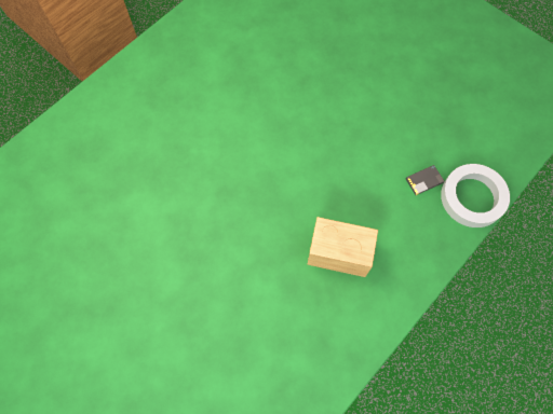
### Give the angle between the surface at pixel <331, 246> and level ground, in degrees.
about 2 degrees

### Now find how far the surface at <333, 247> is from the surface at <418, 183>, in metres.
about 0.222m

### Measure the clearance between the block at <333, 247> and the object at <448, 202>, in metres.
about 0.150m

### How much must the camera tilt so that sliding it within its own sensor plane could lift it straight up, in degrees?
about 69 degrees

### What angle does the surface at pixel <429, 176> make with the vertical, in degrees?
about 90 degrees

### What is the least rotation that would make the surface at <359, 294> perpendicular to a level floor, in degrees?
about 90 degrees

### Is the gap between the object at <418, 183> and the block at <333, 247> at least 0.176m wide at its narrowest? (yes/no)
no

